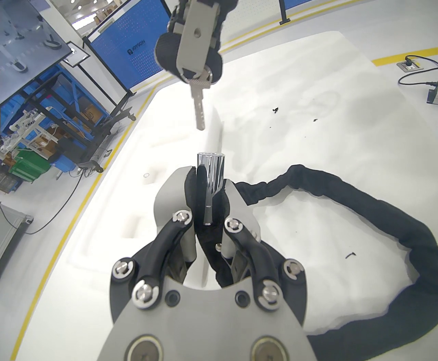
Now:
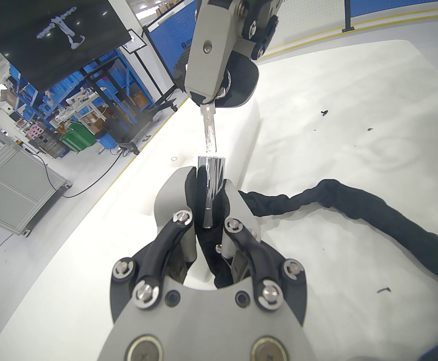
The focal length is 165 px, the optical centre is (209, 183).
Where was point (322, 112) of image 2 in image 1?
[273, 110]
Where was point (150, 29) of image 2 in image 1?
[90, 39]
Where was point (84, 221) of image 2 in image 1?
[61, 257]
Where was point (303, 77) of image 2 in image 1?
[252, 77]
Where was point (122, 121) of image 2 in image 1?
[76, 139]
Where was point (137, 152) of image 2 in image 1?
[100, 170]
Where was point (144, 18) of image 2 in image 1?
[82, 27]
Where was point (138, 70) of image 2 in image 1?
[85, 82]
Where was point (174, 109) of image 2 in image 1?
[132, 118]
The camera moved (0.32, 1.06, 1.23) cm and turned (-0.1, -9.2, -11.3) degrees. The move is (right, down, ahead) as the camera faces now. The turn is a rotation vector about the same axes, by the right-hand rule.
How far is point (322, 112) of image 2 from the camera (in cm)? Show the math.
Match in image 1: (273, 110)
Lens distortion: small
Corrected for the turn = (273, 110) rotated by (0.1, 9.2, 11.3) degrees = (321, 121)
Parallax in y = 121 - 112 = 9 px, too small to triangulate
Depth by eye: about 26.5 cm
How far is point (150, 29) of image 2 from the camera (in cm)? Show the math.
Match in image 1: (90, 39)
Lens distortion: too large to triangulate
Depth by eye: about 278.4 cm
